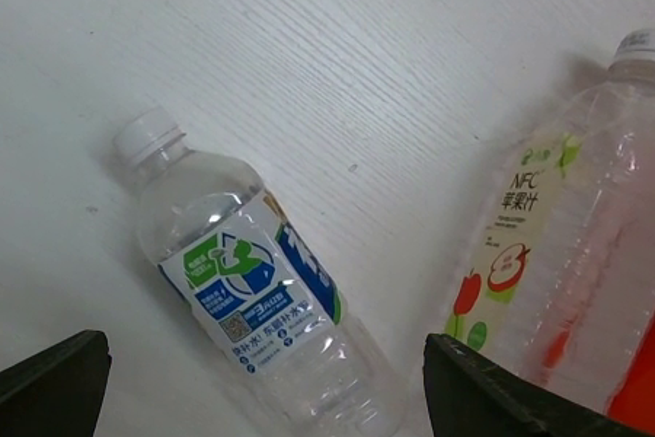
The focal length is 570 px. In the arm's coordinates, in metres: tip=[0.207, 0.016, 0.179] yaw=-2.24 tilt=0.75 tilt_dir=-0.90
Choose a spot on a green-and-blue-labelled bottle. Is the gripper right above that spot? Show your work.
Green-and-blue-labelled bottle: pixel (265, 312)
Spot straight below the gripper: (224, 280)
Gap right in the image ≈ 0.018 m
Gap up in the image ≈ -0.015 m
Image right, in the arm's axes = (cos(yaw), sin(yaw)) = (cos(-2.24), sin(-2.24)) = (-0.620, -0.784)
Image up, in the arm's axes = (-sin(yaw), cos(yaw)) = (0.784, -0.620)
Move = gap right × image right + gap up × image up = 0.018 × (-0.620, -0.784) + (-0.015) × (0.784, -0.620) = (-0.023, -0.005) m
Goal = tip + move = (0.207, 0.016) + (-0.023, -0.005) = (0.184, 0.011) m
Distance to move = √((-0.023)² + (-0.005)²) = 0.024 m
Lined up (within 0.02 m)? 0.024 ≥ 0.02, so no
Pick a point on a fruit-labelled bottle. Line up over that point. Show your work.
Fruit-labelled bottle: pixel (571, 261)
Spot straight below the gripper: (224, 280)
Gap right in the image ≈ 0.160 m
Gap up in the image ≈ 0.007 m
Image right, in the arm's axes = (cos(yaw), sin(yaw)) = (cos(-2.24), sin(-2.24)) = (-0.620, -0.784)
Image up, in the arm's axes = (-sin(yaw), cos(yaw)) = (0.784, -0.620)
Move = gap right × image right + gap up × image up = 0.160 × (-0.620, -0.784) + 0.007 × (0.784, -0.620) = (-0.094, -0.130) m
Goal = tip + move = (0.207, 0.016) + (-0.094, -0.130) = (0.113, -0.114) m
Distance to move = √((-0.094)² + (-0.130)²) = 0.160 m
Already lined up (within 0.02 m)? 0.160 ≥ 0.02, so no
